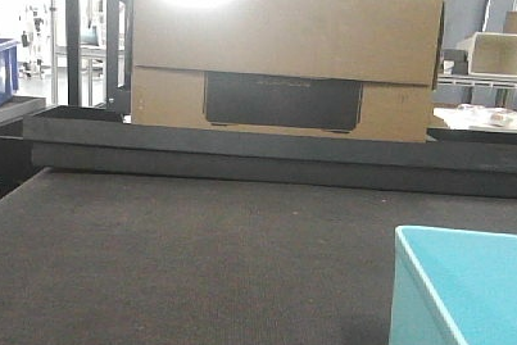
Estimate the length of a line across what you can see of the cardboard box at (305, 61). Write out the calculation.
True size ≈ 46.7 cm
Edge pixels: (134, 51), (435, 69)
Size in pixels = sqrt((435 - 134)^2 + (69 - 51)^2) = 302 px
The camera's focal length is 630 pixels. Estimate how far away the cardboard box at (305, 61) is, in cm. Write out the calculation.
Depth = focal length * true size / size in pixels = 630 * 46.7 / 302 = 97.4 cm
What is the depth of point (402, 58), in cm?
97.9
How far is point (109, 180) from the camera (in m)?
0.963
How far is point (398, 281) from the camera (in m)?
0.448
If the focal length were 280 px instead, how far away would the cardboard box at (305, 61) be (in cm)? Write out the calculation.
Depth = focal length * true size / size in pixels = 280 * 46.7 / 302 = 43.3 cm
